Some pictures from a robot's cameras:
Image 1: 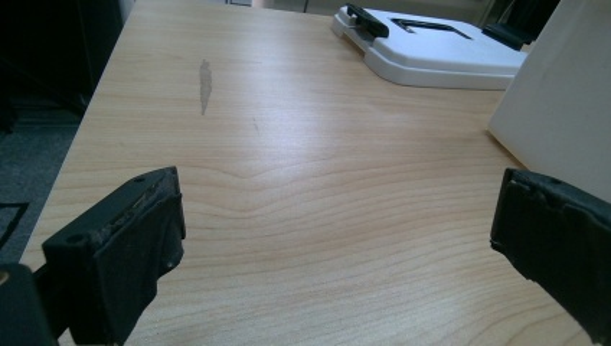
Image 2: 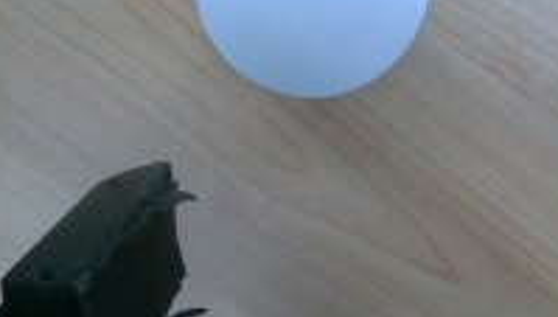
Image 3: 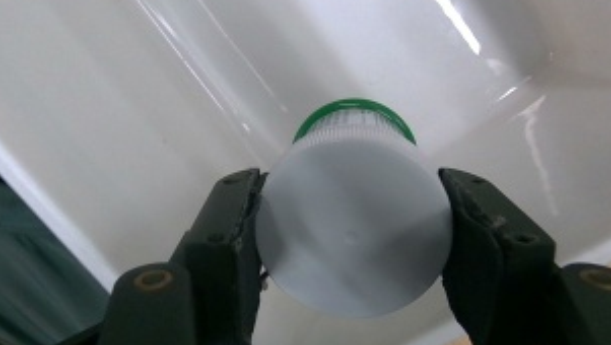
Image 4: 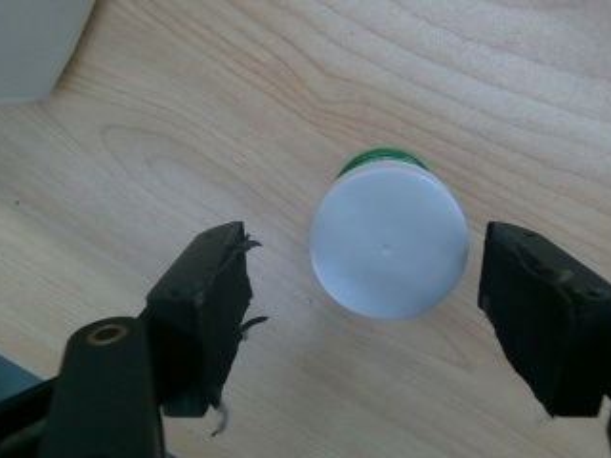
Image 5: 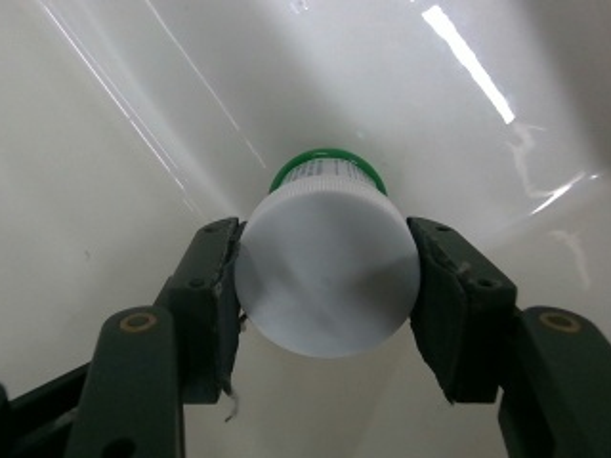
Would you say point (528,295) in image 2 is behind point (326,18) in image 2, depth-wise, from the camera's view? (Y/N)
Y
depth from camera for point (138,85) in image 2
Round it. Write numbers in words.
seventeen centimetres
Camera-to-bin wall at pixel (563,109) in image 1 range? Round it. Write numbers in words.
twenty-two centimetres
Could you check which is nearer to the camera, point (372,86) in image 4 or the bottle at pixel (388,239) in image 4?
the bottle at pixel (388,239) in image 4
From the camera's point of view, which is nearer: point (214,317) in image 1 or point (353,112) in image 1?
point (214,317) in image 1
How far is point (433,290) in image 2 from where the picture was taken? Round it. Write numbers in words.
sixteen centimetres
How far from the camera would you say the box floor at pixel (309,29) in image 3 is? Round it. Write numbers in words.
twenty-two centimetres
